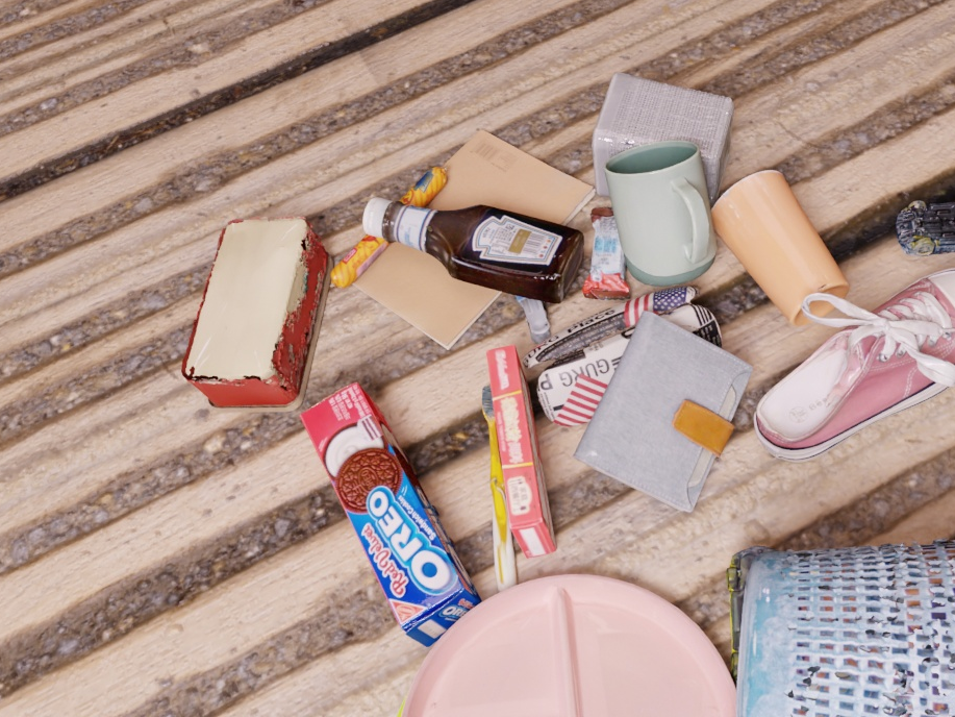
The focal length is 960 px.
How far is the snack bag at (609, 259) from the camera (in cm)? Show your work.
Endpoints: (607, 207), (607, 300)
Physical span ≈ 8.4 cm
Span in the image = 300 − 207 = 93 px
Distance = focal length × physical span ÷ span in the image = 960 × 8.4 ÷ 93 = 86.7 cm
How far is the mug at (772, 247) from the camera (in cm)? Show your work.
Endpoints: (722, 193), (808, 322)
Physical span ≈ 13.4 cm
Span in the image = √((808 − 722)² + (322 − 193)²) = 155 px
Distance = focal length × physical span ÷ span in the image = 960 × 13.4 ÷ 155 = 83.0 cm
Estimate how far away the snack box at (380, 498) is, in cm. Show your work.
Endpoints: (332, 394), (449, 628)
Physical span ≈ 20.4 cm
Span in the image = √((449 − 332)² + (628 − 394)²) = 262 px
Distance = focal length × physical span ÷ span in the image = 960 × 20.4 ÷ 262 = 74.7 cm
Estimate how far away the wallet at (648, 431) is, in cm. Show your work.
Endpoints: (702, 339), (630, 487)
Physical span ≈ 12.9 cm
Span in the image = √((702 − 630)² + (487 − 339)²) = 165 px
Distance = focal length × physical span ÷ span in the image = 960 × 12.9 ÷ 165 = 75.1 cm
